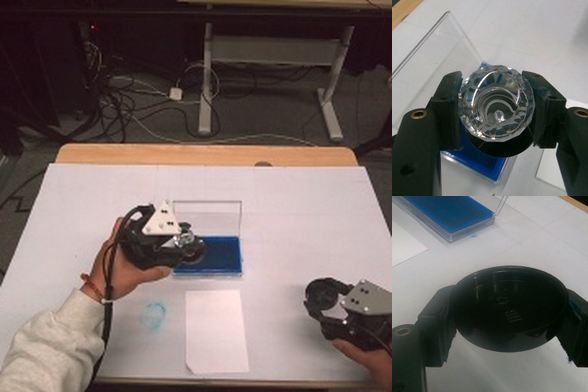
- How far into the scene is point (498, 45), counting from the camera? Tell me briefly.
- I'd say 0.29 m.
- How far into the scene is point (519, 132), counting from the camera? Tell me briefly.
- I'd say 0.09 m.
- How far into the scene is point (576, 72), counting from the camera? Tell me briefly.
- I'd say 0.25 m.
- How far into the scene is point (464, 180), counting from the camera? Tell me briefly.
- I'd say 0.19 m.
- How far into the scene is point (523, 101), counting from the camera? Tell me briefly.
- I'd say 0.10 m.
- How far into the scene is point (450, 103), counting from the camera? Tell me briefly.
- I'd say 0.08 m.
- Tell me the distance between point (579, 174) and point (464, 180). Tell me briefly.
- Best guess: 0.15 m.
